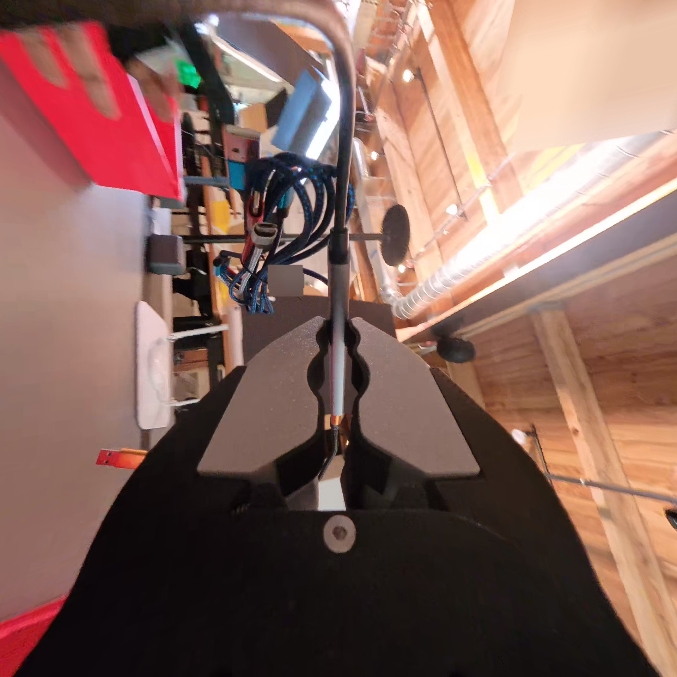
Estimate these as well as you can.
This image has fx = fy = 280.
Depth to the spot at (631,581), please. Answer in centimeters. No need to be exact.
195 cm
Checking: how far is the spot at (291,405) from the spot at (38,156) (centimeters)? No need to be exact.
40 cm
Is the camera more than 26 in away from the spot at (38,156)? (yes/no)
no
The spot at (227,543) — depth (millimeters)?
49 mm
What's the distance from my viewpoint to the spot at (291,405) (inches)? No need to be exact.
3 in
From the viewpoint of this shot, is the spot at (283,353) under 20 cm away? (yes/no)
yes
